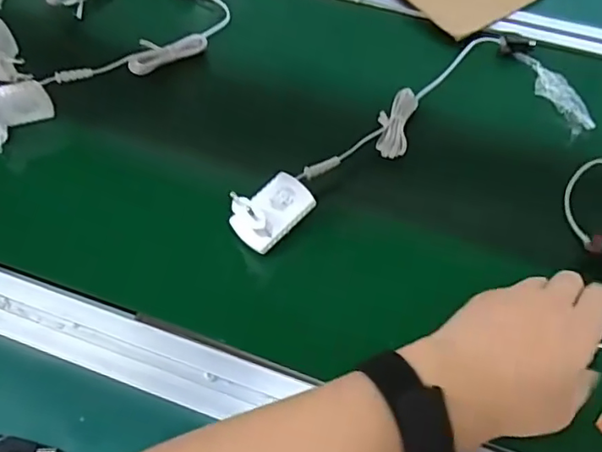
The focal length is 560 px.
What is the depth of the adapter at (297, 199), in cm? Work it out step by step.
Endpoints: (229, 204), (565, 78)
Actual span ~ 30.7 cm
Span in pixels = sqrt((565 - 229)**2 + (204 - 78)**2) = 359 px
Distance = focal length * actual span / span in pixels = 560 * 30.7 / 359 = 47.9 cm
